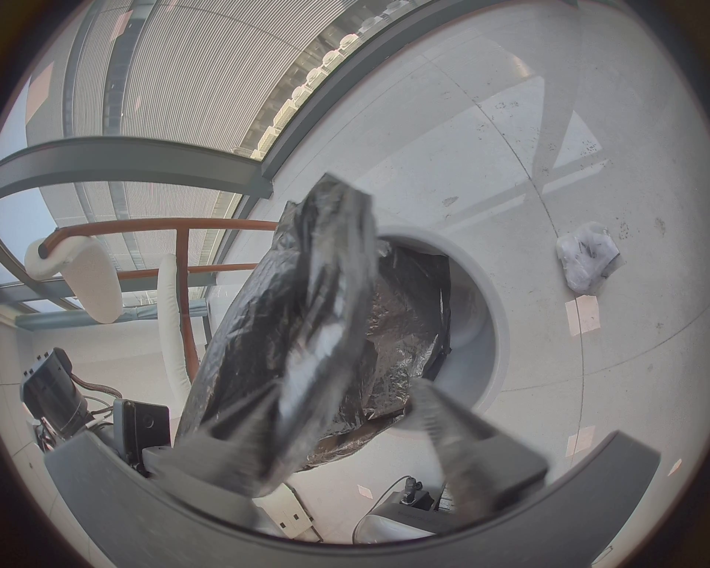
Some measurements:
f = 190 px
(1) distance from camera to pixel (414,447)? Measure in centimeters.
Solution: approximately 33.9 centimeters
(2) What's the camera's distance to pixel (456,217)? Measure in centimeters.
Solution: approximately 34.2 centimeters
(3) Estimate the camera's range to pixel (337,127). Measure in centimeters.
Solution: approximately 52.1 centimeters
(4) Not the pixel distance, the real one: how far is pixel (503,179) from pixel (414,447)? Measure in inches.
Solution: approximately 22.9 inches
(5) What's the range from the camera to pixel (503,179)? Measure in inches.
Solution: approximately 10.8 inches
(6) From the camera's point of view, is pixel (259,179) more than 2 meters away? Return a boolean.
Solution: false
